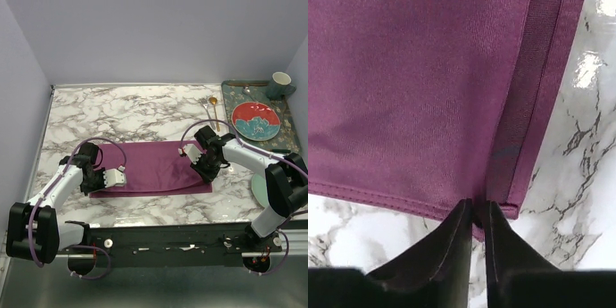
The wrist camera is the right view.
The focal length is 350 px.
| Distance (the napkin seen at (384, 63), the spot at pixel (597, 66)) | 8.1 cm |
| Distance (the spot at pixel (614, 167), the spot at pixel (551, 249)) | 6.3 cm |
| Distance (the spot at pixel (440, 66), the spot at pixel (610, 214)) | 10.9 cm |
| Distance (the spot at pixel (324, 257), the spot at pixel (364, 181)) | 7.9 cm |
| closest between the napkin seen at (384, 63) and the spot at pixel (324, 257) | the napkin seen at (384, 63) |
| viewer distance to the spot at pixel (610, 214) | 16.9 cm |
